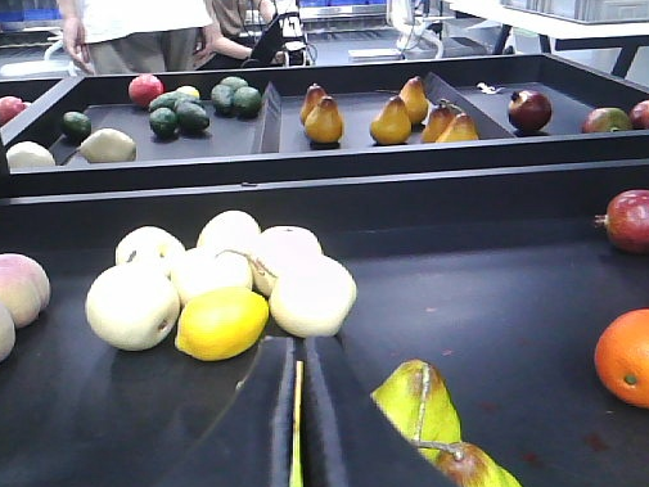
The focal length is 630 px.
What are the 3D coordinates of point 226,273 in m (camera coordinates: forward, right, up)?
(0.637, -0.099, -0.030)

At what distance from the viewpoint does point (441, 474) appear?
74 mm

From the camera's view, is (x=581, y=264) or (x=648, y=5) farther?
(x=648, y=5)

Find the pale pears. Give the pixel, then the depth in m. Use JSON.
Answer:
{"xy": [234, 270], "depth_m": 0.642}

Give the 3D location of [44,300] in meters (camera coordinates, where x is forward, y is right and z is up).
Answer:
(0.672, -0.300, -0.061)

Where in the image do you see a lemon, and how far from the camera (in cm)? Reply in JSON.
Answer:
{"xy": [221, 321], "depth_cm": 57.6}

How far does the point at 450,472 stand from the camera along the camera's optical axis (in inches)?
14.35

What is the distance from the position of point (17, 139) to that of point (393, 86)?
0.915 metres

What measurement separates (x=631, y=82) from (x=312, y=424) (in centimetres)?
138.8

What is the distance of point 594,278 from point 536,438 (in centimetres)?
29.2

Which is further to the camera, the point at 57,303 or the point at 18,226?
the point at 18,226

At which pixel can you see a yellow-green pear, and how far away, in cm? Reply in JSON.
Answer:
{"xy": [420, 405], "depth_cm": 43.1}

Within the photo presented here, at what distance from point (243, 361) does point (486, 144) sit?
1.772 feet

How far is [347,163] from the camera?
93.9 centimetres

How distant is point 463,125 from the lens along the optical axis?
3.428 ft

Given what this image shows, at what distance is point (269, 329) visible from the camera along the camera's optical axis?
637mm

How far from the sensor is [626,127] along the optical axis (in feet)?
3.592

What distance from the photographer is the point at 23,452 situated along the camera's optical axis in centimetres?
49.5

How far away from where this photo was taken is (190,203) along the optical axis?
818 millimetres

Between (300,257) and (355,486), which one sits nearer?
(355,486)
